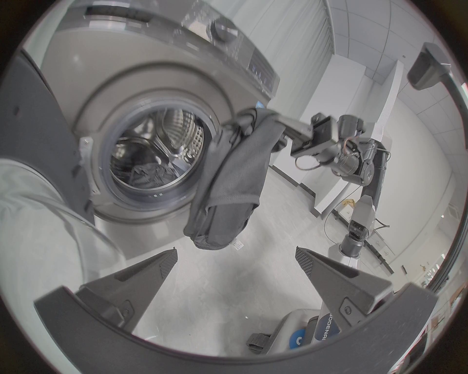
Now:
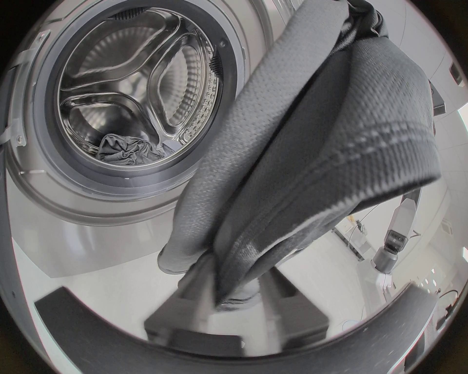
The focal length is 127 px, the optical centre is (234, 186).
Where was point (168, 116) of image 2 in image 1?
[173, 142]
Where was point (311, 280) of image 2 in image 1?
hidden
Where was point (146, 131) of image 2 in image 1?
[158, 155]
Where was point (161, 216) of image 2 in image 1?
[179, 215]
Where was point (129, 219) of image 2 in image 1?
[160, 219]
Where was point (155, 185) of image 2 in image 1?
[175, 198]
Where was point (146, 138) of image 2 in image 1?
[159, 161]
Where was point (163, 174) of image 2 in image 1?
[178, 190]
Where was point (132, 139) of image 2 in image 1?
[151, 165]
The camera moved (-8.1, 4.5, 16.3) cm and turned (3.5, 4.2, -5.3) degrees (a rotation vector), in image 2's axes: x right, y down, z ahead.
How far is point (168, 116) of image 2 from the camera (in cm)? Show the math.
Match in image 1: (173, 142)
Lens distortion: too large to triangulate
Estimated depth ≈ 40.0 cm
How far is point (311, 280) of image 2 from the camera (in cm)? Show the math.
Match in image 1: hidden, so can't triangulate
Estimated depth ≈ 69.4 cm
